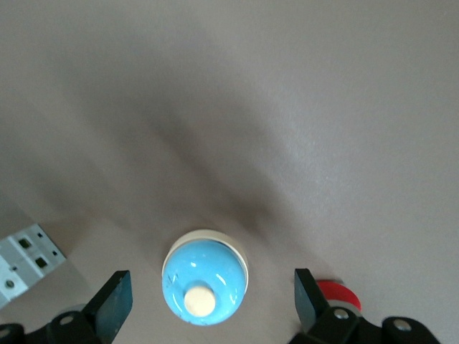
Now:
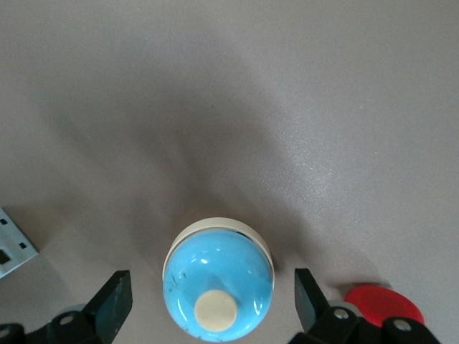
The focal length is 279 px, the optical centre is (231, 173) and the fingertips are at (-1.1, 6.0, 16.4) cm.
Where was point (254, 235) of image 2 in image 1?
[232, 243]
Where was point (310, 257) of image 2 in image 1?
[280, 258]
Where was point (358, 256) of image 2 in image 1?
[318, 258]
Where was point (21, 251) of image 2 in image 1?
[54, 257]
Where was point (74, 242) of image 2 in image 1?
[93, 249]
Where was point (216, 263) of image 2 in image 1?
[201, 266]
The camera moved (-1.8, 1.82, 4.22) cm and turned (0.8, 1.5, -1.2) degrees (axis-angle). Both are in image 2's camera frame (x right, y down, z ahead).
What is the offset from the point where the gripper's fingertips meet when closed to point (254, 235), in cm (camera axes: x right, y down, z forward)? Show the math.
In image 1: (232, 243)
Lens distortion: small
Corrected for the turn = (232, 243) rotated by (-0.8, -1.5, 1.2) degrees = (223, 247)
Disparity in x = 223 − 254 = -31 px
Pixels from centre = 223 − 231 = -8 px
Depth = (focal length × move right − pixels from centre × move ahead) / disparity = (279 × (-1.8) − (-8) × 4.22) / (-31) = (-502.2 − (-33.76)) / (-31) = -468.44 / (-31) = 15.1 cm
Right of the camera = (x − centre x) × depth / focal length = (254 − 231) × 15.1 / 279 = 1.2 cm
Down from the camera = (y − centre y) × depth / focal length = (235 − 173) × 15.1 / 279 = 3.4 cm
Offset = (right, down, depth) − fingertips = (1.2, 3.4, 15.1) − (-1.1, 6.0, 16.4) = (2.3, -2.6, -1.3) cm
If I closed now, would that point be between the fingertips? no
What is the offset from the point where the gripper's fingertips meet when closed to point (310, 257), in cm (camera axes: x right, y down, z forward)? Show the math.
In image 1: (280, 258)
Lens distortion: small
Corrected for the turn = (280, 258) rotated by (-0.8, -1.5, 1.2) degrees = (271, 263)
Disparity in x = 271 − 310 = -39 px
Pixels from centre = 271 − 231 = 40 px
Depth = (focal length × move right − pixels from centre × move ahead) / disparity = (279 × (-1.8) − 40 × 4.22) / (-39) = (-502.2 − 168.8) / (-39) = -671 / (-39) = 17.2 cm
Right of the camera = (x − centre x) × depth / focal length = (310 − 231) × 17.2 / 279 = 4.9 cm
Down from the camera = (y − centre y) × depth / focal length = (257 − 173) × 17.2 / 279 = 5.2 cm
Offset = (right, down, depth) − fingertips = (4.9, 5.2, 17.2) − (-1.1, 6.0, 16.4) = (6.0, -0.8, 0.8) cm
If I closed now, would that point be between the fingertips? no
